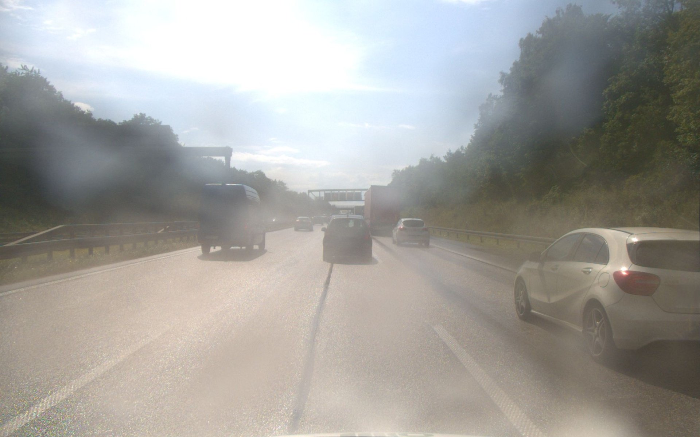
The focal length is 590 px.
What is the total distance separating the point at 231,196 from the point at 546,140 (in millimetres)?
27927

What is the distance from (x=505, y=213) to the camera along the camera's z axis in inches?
1851

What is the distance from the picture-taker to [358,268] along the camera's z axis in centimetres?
1805

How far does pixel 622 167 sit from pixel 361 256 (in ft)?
62.7

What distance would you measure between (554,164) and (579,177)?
12.2 feet

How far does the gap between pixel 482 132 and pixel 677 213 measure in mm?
50254

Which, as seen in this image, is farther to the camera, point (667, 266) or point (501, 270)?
point (501, 270)

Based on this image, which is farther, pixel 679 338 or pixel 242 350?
pixel 242 350

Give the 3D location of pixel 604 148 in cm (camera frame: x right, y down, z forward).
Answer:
(1342, -340, 3171)

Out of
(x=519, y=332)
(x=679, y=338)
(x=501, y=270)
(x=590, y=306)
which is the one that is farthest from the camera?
(x=501, y=270)

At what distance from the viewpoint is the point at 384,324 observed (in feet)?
28.0

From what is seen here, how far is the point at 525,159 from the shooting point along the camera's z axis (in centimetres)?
4873

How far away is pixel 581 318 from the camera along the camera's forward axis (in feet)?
22.8

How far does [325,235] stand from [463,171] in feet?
183

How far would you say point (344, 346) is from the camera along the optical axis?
6.94 meters

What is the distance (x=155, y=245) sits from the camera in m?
25.0

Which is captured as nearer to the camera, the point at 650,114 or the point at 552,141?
the point at 650,114

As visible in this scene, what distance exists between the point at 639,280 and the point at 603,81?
38999mm

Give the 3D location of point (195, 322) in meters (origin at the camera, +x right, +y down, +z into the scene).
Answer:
(-2.29, 1.47, 8.44)

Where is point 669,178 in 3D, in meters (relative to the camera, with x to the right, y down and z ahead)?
(13.59, -1.52, 25.52)

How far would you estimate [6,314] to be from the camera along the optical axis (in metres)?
9.03

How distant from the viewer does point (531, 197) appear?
45474mm

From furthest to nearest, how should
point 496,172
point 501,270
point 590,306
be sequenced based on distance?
1. point 496,172
2. point 501,270
3. point 590,306
